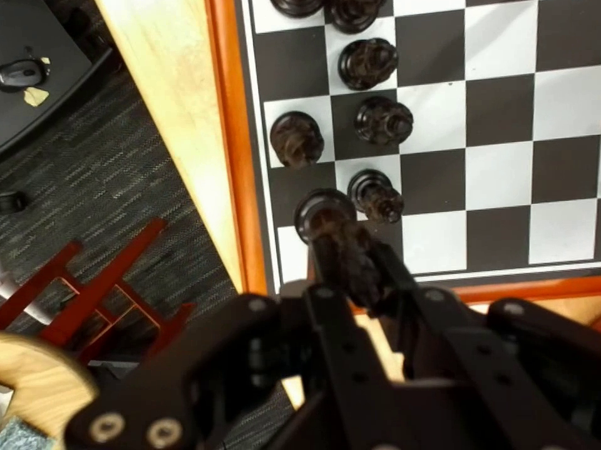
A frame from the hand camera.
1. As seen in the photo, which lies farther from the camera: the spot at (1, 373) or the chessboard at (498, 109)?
the spot at (1, 373)
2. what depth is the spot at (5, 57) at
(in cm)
105.9 cm
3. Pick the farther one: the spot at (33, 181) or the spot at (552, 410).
the spot at (33, 181)
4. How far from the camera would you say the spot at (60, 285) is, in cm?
136.1 cm
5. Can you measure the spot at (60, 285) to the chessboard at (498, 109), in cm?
139.8 cm
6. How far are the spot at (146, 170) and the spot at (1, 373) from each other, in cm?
72.3 cm
